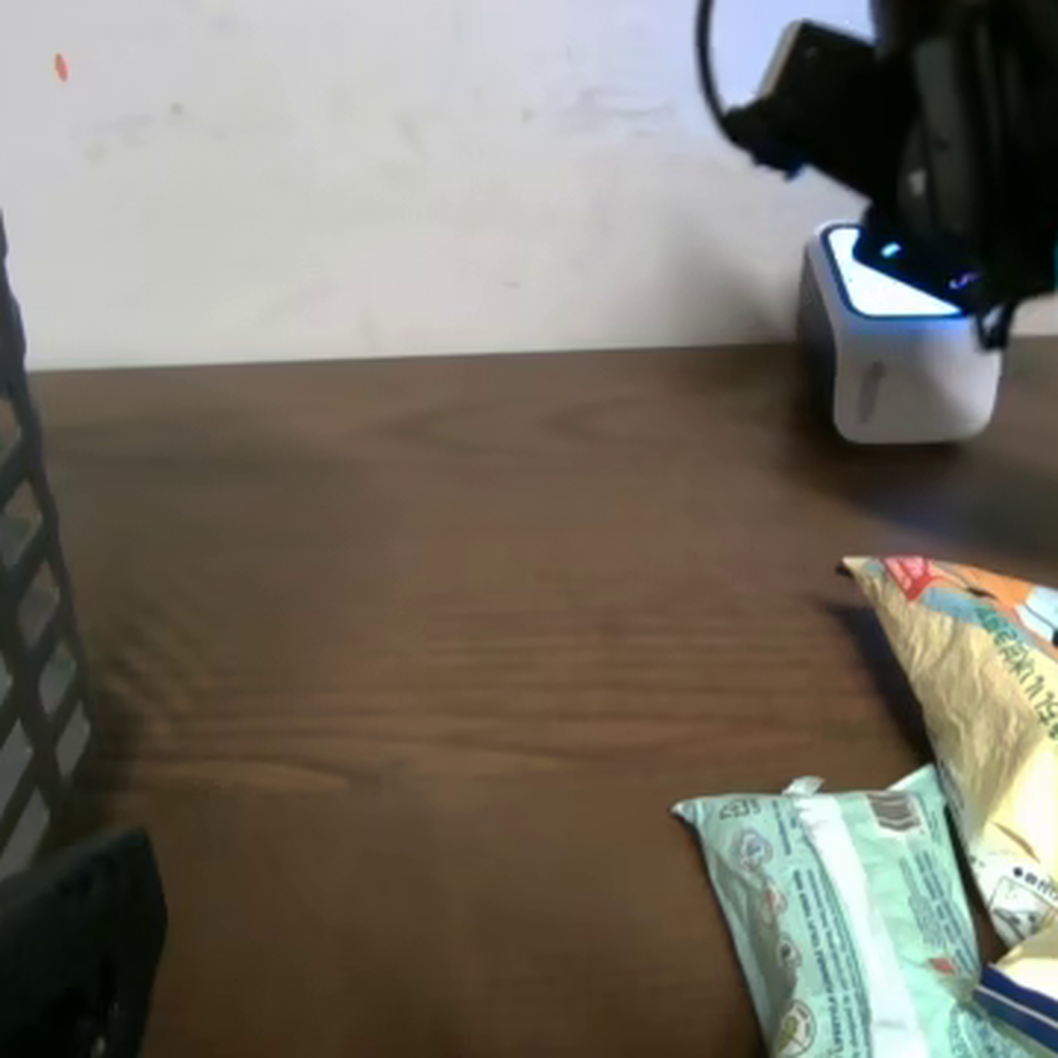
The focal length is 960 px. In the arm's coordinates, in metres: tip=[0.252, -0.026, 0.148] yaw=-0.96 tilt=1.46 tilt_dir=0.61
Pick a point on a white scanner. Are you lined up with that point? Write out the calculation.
White scanner: at (903, 354)
Going straight down, the gripper lands: below the picture
Gap right in the picture ≈ 0.143 m
Gap up in the picture ≈ 0.381 m
Picture right, in the arm's axes = (cos(yaw), sin(yaw)) = (cos(-0.96), sin(-0.96)) = (0.574, -0.819)
Picture up, in the arm's axes = (-sin(yaw), cos(yaw)) = (0.819, 0.574)
Move = gap right * picture right + gap up * picture up = 0.143 * (0.574, -0.819) + 0.381 * (0.819, 0.574) = (0.394, 0.102) m
Goal = tip + move = (0.252, -0.026) + (0.394, 0.102) = (0.646, 0.076) m
Distance to move = sqrt(0.394^2 + 0.102^2) = 0.407 m
Lined up (within 0.02 m)? 0.407 >= 0.02, so no
